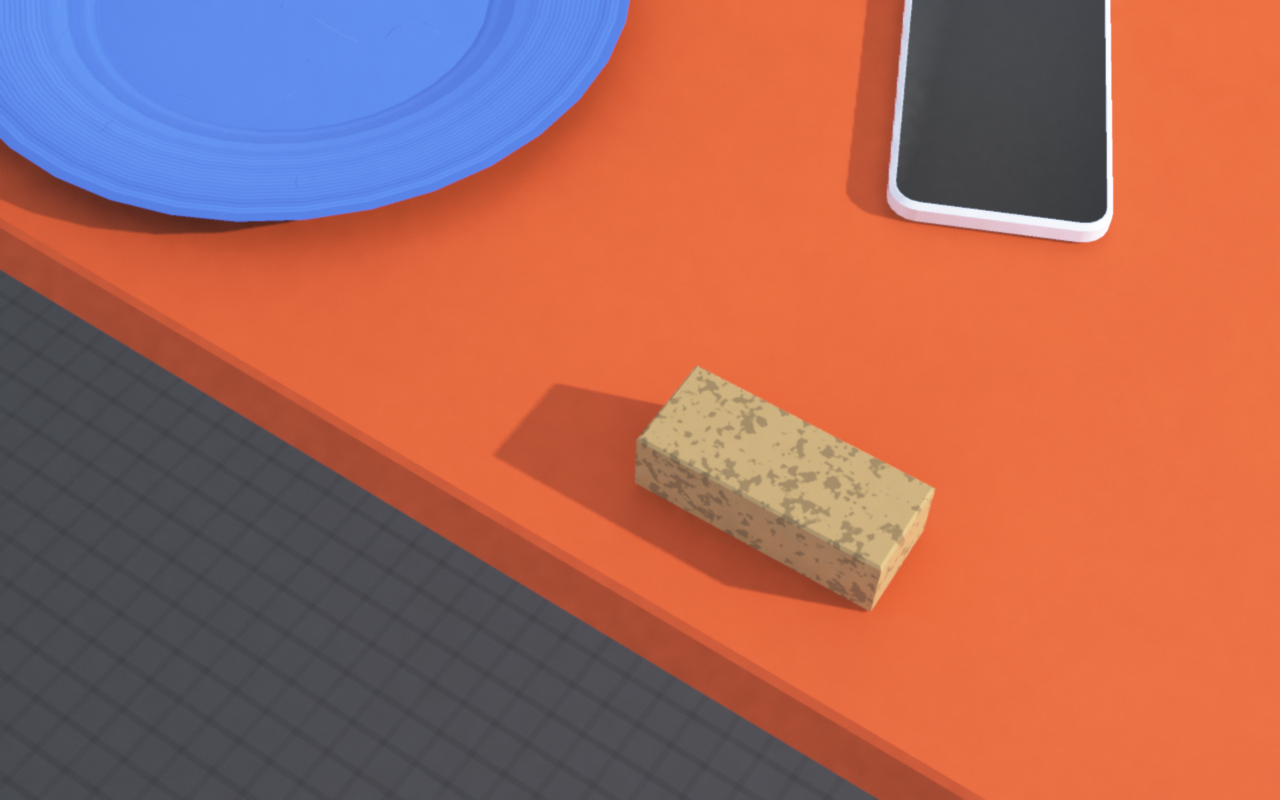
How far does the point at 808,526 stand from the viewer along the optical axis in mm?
459

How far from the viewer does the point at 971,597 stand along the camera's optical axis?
47.3cm

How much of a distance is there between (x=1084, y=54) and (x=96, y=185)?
1.059 ft

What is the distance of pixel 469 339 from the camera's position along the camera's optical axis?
52.1cm

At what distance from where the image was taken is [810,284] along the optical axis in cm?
53.8

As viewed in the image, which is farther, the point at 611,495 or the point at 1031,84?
the point at 1031,84

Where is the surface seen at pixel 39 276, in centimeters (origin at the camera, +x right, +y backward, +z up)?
(-18.9, -55.4, 3.9)

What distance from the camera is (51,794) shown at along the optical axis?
1.41 meters

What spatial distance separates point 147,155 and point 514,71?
11.9 centimetres

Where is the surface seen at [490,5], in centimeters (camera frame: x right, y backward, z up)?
(-5.1, -60.4, 13.5)

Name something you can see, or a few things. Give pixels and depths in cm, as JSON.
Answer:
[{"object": "box", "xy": [783, 486], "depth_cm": 46.6}]

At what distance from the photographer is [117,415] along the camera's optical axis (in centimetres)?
163.2

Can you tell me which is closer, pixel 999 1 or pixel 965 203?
pixel 965 203

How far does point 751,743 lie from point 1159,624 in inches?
39.62

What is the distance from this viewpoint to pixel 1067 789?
44.0 centimetres

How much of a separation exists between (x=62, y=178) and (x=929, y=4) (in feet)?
0.95

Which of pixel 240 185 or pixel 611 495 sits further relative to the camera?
pixel 240 185

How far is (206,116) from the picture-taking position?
568 mm
